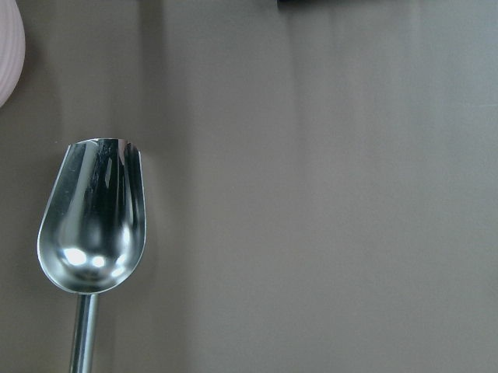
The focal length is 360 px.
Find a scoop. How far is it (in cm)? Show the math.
Pixel: (92, 225)
Endpoints: (37, 238), (135, 268)
Size in pixels = √((135 − 37)² + (268 − 238)²) = 102 px
Real size ≈ 9.0 cm
Distance = focal length × real size / size in pixels = 360 × 9.0 / 102 = 31.8 cm
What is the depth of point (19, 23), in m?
0.333
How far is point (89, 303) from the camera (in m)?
0.326
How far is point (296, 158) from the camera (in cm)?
36.1
